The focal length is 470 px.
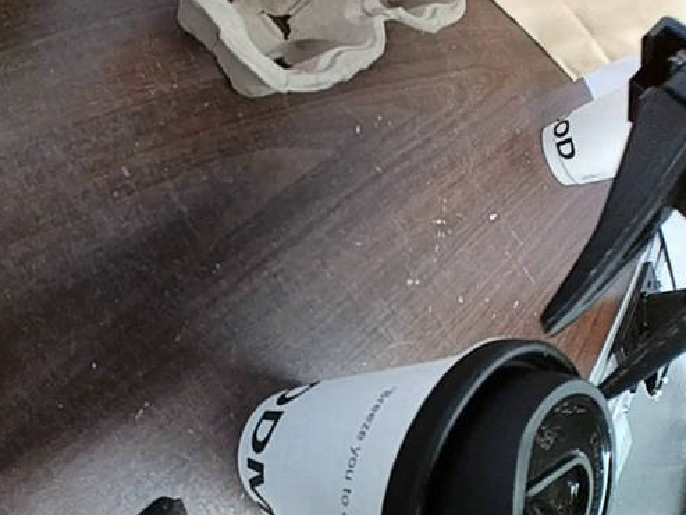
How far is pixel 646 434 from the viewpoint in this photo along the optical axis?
0.453 m

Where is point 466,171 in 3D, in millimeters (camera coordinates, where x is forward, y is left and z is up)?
(314, -86, 60)

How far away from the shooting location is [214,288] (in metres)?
0.190

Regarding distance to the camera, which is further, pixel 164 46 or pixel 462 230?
pixel 462 230

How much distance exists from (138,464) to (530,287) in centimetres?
29.3

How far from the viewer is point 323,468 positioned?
0.119m

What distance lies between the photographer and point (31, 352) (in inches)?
5.52

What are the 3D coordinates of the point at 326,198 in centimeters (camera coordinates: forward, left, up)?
(23.5, 0.8, 3.0)

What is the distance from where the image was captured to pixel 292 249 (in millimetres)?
217

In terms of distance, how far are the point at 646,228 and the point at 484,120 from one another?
0.236 m

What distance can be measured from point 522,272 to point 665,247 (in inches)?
18.75

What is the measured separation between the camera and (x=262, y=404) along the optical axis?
0.188 m

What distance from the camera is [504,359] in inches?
4.25

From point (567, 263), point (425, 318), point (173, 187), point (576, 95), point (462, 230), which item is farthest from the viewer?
point (576, 95)

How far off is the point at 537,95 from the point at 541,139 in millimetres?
56

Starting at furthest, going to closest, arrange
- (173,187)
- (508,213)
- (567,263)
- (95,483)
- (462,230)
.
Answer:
(567,263)
(508,213)
(462,230)
(173,187)
(95,483)

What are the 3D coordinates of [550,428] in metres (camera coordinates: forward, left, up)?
(0.102, -0.051, -0.041)

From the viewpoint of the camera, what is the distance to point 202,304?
0.185m

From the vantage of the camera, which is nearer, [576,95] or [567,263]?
[567,263]

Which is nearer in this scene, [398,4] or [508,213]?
[398,4]

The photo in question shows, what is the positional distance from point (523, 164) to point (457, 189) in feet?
0.348

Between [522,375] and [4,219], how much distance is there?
17.9cm

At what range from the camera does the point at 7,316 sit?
0.451ft
